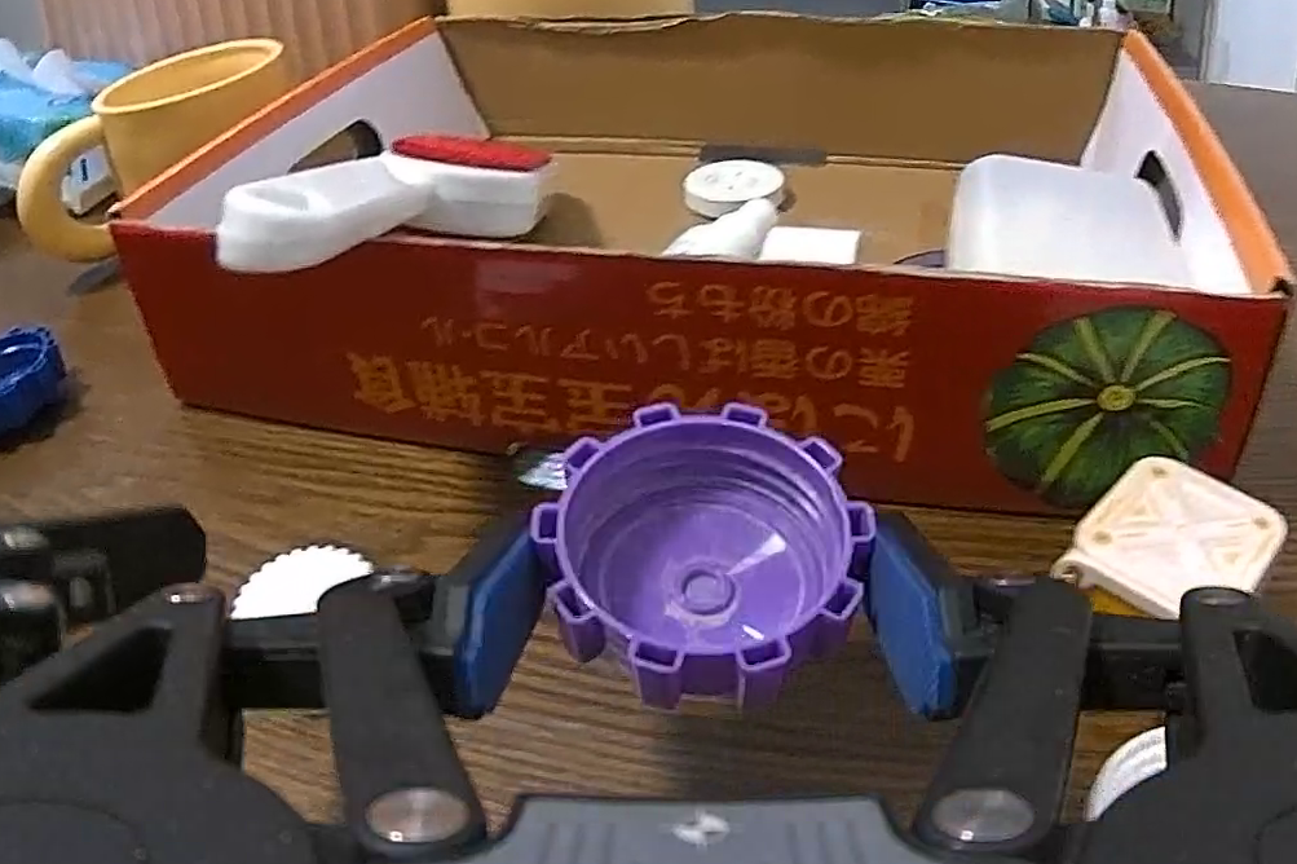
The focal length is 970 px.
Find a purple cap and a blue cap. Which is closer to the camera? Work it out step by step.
Purple cap: pixel (705, 549), depth ~ 14.6 cm
Blue cap: pixel (23, 374), depth ~ 27.6 cm
Compare the depths: 14.6 < 27.6
Answer: purple cap
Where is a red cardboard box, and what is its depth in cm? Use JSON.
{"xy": [957, 391], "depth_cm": 21.4}
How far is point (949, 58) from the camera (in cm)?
39.5
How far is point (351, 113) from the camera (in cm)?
37.6
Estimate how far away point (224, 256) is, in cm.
18.2
